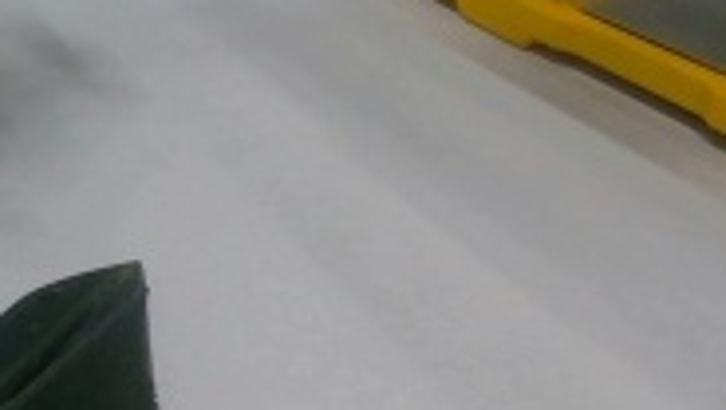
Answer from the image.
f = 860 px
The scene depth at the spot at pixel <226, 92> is 38.5 centimetres.
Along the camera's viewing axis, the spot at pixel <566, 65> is 41.5 centimetres out.
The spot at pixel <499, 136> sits 35.3 centimetres from the camera.
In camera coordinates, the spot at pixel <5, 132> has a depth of 35.3 centimetres.
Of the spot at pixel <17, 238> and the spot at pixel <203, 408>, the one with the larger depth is the spot at pixel <17, 238>.
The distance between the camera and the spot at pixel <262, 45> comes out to 43.3 centimetres.
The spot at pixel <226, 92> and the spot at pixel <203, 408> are 19.3 centimetres apart.
